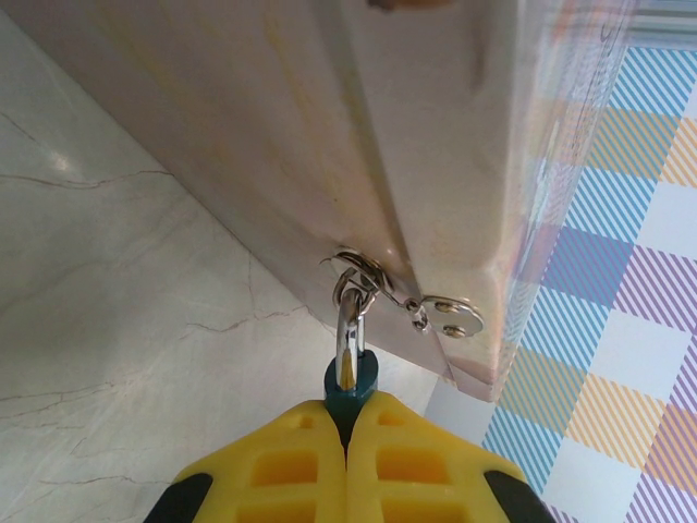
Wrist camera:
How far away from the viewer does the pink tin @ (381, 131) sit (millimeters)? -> 57 millimetres
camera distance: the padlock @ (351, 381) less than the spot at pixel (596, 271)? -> yes
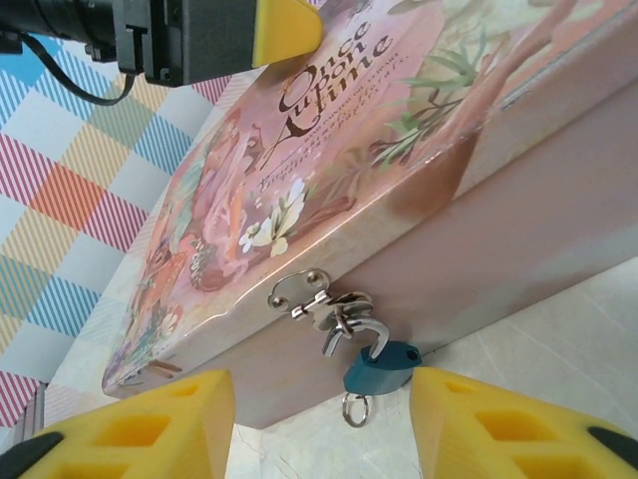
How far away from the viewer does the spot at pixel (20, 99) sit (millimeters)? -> 633 millimetres
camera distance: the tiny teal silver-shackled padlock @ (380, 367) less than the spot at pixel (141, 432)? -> no
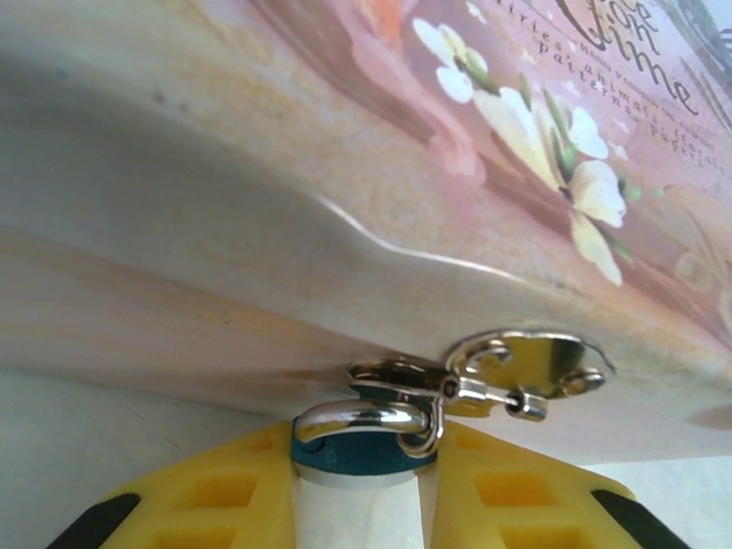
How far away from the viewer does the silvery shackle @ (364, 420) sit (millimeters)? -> 71 millimetres
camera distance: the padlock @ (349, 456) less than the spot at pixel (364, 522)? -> yes
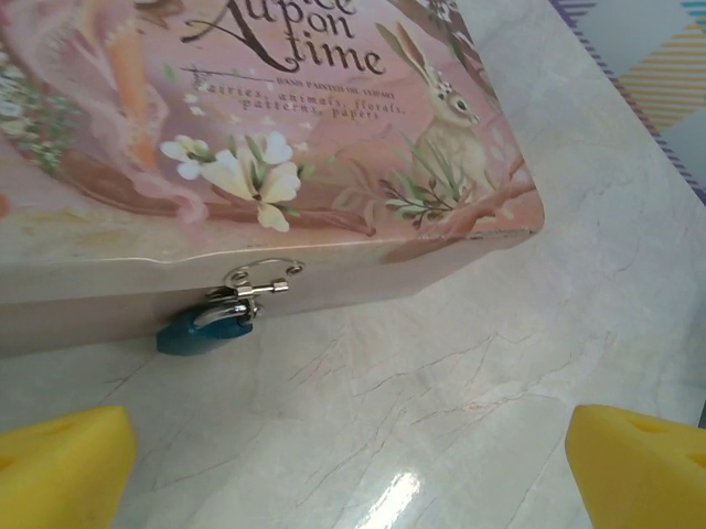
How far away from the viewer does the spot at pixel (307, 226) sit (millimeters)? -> 118 millimetres
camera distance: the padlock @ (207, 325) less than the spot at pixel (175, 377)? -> yes
